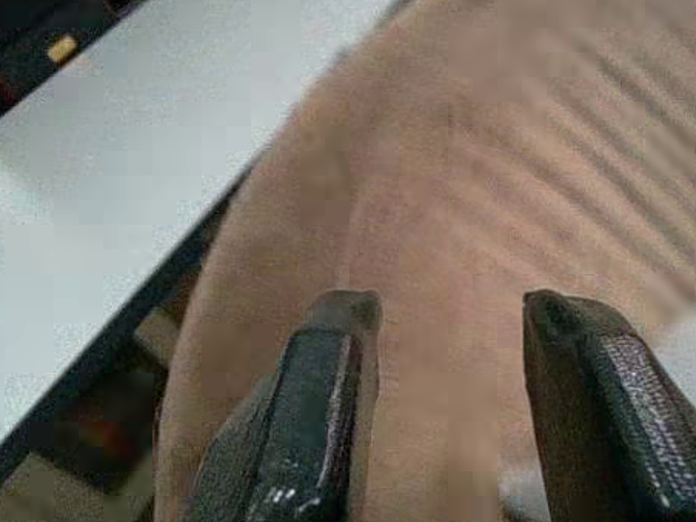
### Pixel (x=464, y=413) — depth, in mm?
286

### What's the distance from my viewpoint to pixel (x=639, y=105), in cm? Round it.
41

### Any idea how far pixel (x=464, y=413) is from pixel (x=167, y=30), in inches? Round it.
28

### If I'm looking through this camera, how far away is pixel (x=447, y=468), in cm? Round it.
27

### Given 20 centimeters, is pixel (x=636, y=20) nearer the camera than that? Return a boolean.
False

